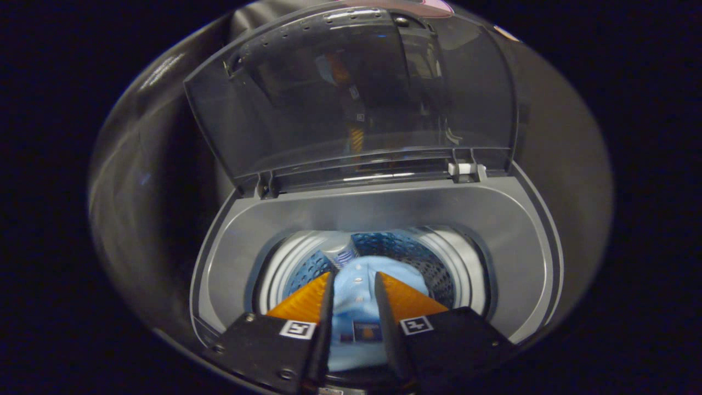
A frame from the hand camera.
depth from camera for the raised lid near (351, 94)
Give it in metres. 0.13 m
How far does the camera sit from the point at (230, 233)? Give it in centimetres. 17 cm
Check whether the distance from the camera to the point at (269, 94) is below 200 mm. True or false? True
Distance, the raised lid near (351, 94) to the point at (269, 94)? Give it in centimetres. 8 cm
